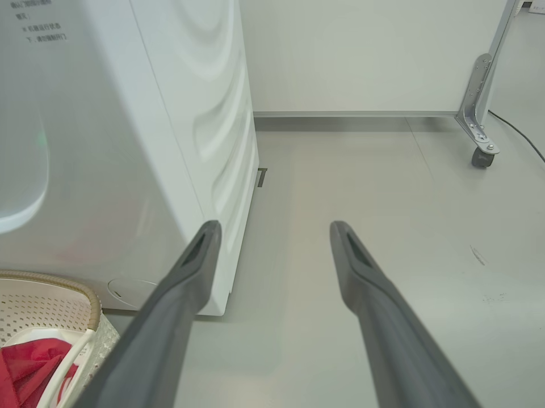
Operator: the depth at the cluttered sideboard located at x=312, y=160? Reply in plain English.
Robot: I don't see a cluttered sideboard.
Operator: From this vantage point, how far off is the washing machine located at x=128, y=142? Reply in plain English.
Robot: 9.3 inches from the camera.
